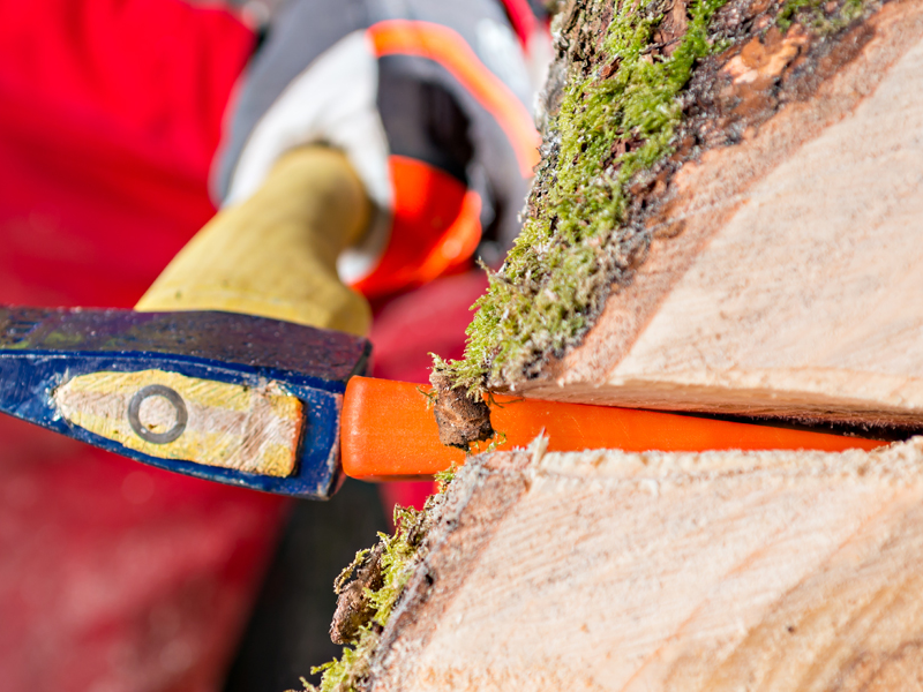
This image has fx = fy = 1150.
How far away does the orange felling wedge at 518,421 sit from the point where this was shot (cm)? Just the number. 29.8
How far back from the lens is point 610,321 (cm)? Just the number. 26.5
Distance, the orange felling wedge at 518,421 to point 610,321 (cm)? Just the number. 4.5
